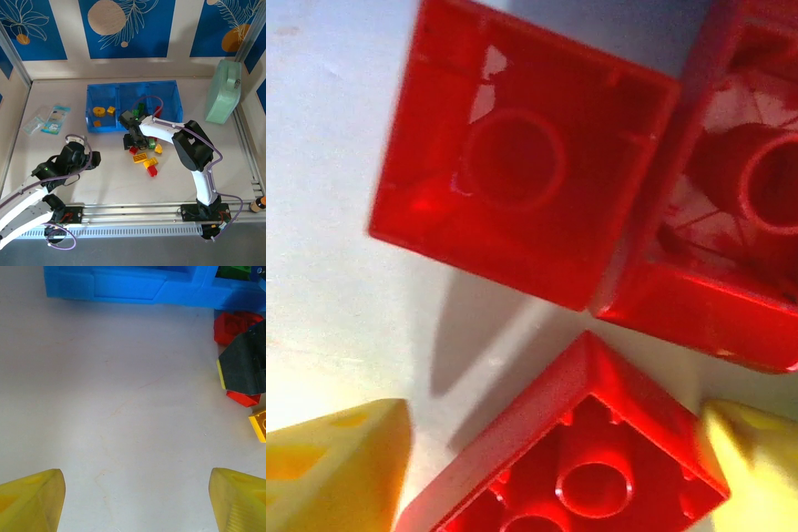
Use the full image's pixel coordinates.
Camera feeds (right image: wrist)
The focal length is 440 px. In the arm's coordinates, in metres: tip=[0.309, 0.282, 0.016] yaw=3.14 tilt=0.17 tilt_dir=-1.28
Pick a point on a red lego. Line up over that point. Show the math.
Red lego: pixel (573, 454)
Going straight down, the gripper lands at: (554, 421)
Gap right in the picture ≈ 0.003 m
Gap up in the picture ≈ 0.004 m
Picture right, in the arm's axes = (cos(yaw), sin(yaw)) = (cos(3.14), sin(3.14)) = (-1.000, 0.002)
Picture up, in the arm's axes = (-sin(yaw), cos(yaw)) = (-0.002, -1.000)
Move = gap right × picture right + gap up × picture up = 0.003 × (-1.000, 0.002) + 0.004 × (-0.002, -1.000) = (-0.003, -0.004) m
Target = tip + move = (0.309, 0.282) + (-0.003, -0.004) = (0.306, 0.278) m
Length of the move = √((-0.003)² + (-0.004)²) = 0.005 m
Lined up to begin with (within 0.02 m)? 0.005 < 0.02, so yes
